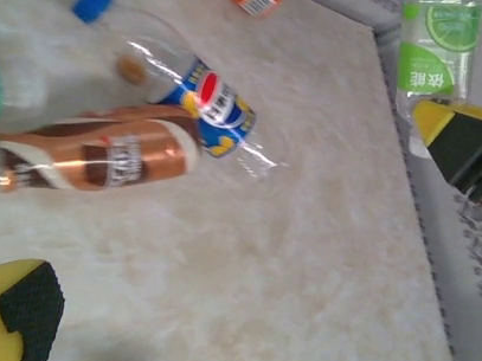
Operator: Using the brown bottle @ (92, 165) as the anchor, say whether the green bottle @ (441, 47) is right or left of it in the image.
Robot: right
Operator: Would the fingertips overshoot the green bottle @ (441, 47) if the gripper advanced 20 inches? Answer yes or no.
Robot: Yes.
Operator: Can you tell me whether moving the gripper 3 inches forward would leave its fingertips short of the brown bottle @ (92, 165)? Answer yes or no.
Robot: Yes.
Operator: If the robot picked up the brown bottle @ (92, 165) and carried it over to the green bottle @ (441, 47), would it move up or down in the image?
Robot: up
